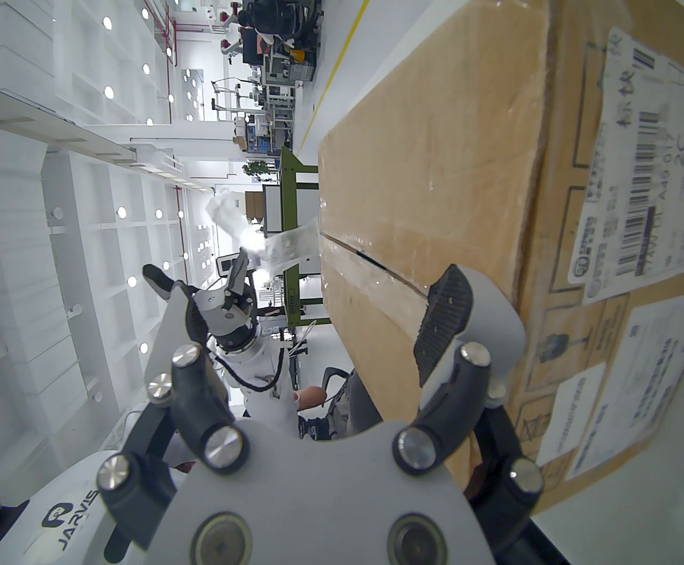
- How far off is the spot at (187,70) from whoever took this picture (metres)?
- around 5.644 metres
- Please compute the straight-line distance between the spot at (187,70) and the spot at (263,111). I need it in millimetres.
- around 2478 millimetres
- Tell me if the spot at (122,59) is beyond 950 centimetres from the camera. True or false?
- false
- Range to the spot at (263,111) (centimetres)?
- around 510.5 centimetres
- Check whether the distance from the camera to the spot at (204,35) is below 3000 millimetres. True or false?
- false
